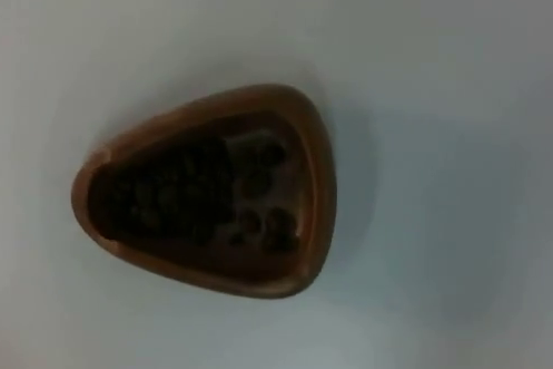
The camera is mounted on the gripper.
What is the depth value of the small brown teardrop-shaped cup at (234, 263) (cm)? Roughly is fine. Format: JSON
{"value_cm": 25}
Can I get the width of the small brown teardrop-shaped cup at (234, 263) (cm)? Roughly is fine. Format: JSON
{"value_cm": 7}
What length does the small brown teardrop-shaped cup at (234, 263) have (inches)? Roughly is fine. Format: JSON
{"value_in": 4}
